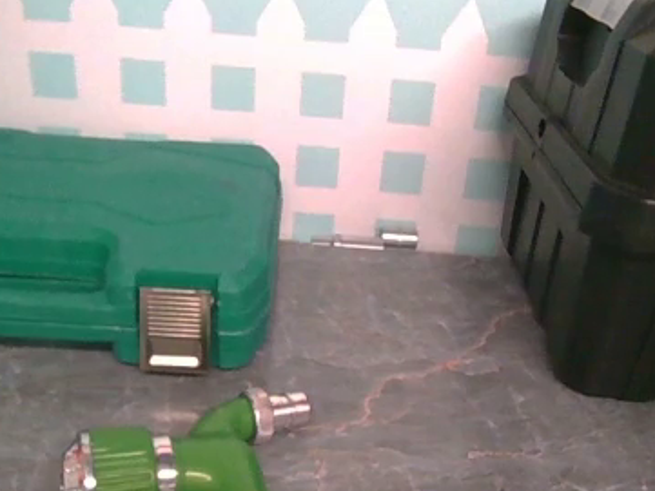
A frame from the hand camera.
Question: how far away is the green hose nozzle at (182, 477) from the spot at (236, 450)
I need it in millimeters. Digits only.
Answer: 24

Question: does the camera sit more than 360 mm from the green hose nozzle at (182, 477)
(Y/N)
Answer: N

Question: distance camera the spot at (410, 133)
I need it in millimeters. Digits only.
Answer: 500

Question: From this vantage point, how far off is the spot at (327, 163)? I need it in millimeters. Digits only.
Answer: 509

